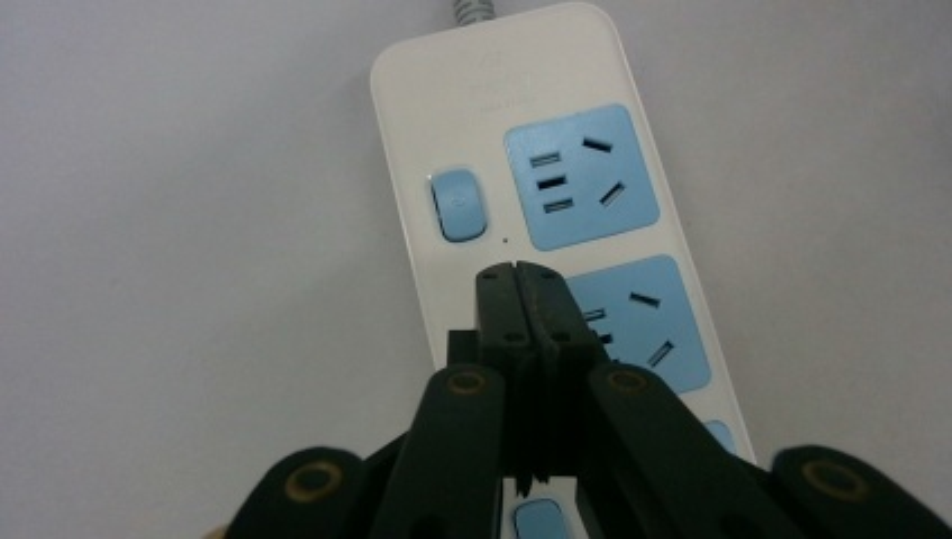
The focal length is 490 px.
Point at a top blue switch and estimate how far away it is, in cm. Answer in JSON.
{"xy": [456, 205], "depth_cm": 12.8}
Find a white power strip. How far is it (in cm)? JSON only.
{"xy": [450, 124], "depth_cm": 13.3}
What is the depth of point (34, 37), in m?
0.17
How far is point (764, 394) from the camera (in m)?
0.15
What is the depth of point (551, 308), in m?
0.08
